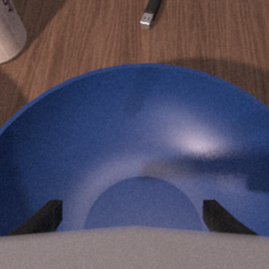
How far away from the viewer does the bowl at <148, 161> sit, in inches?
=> 8.4 in
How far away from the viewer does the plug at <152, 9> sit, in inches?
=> 10.6 in
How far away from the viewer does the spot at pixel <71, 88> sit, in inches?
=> 7.6 in
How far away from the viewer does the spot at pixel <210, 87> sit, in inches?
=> 7.4 in
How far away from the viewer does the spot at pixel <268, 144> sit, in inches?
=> 7.0 in
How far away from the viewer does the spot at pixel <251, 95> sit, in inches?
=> 6.9 in
